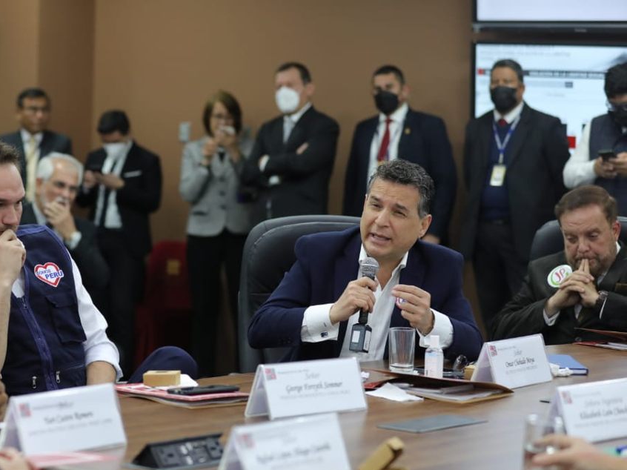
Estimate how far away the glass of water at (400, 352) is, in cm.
681.3
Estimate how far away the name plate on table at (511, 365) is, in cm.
657.7
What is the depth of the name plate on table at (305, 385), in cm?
558.1
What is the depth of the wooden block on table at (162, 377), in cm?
616.3
